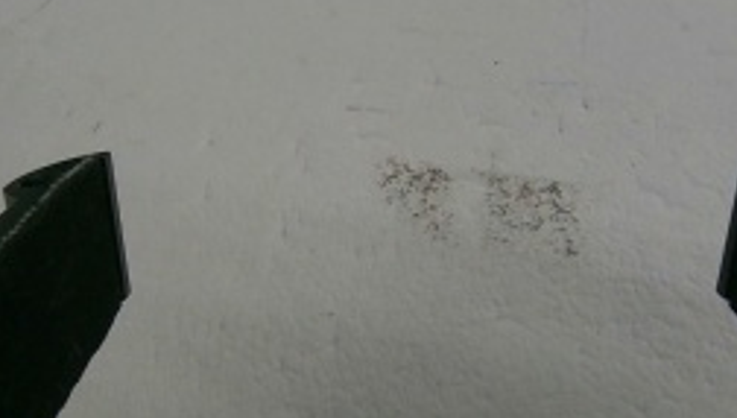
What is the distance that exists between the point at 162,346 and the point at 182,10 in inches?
4.98

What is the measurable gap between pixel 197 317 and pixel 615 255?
0.101m

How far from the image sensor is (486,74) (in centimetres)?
18.2

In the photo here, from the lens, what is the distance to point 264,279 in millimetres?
162

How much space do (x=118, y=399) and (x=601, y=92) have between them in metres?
0.145

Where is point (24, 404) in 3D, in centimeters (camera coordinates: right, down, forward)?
(-3.8, 2.2, 7.2)

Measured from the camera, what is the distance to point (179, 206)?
0.587 ft

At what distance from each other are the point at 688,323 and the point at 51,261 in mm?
123

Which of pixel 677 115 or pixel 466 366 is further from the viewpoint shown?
pixel 677 115

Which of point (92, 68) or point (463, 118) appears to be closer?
point (463, 118)

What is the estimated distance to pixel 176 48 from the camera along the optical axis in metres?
0.214

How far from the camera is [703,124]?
6.33 inches

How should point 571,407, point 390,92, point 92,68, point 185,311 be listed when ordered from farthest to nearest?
point 92,68, point 390,92, point 185,311, point 571,407

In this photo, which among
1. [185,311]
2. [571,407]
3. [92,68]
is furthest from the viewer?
[92,68]

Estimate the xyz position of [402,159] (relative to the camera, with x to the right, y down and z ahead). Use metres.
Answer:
(0.009, -0.014, 0.173)

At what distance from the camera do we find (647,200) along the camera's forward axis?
15.3cm

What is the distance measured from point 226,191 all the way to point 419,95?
0.062 metres

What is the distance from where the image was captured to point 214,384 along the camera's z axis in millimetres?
150

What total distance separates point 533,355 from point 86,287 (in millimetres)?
93

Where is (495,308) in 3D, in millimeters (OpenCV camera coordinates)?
(29, 22, 147)

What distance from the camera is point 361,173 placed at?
0.173 m

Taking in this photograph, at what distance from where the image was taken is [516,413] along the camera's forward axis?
13.5 cm

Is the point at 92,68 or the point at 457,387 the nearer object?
the point at 457,387
